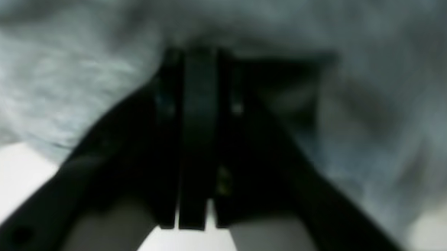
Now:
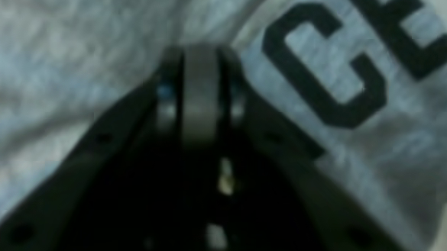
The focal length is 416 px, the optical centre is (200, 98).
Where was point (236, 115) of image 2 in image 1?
on the gripper
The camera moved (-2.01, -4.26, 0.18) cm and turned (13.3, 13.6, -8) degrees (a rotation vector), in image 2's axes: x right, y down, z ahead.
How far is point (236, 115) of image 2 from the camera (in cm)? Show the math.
Match in image 1: it moves with the camera, so can't triangulate
Estimated depth ≈ 9.5 cm
